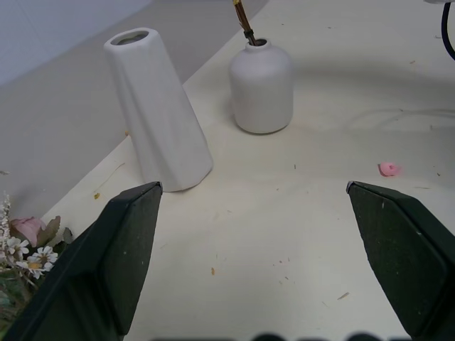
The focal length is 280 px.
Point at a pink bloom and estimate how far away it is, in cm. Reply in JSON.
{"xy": [29, 226], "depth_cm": 22.8}
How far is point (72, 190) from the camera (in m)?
0.323
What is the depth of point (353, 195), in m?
0.097
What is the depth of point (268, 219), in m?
0.254
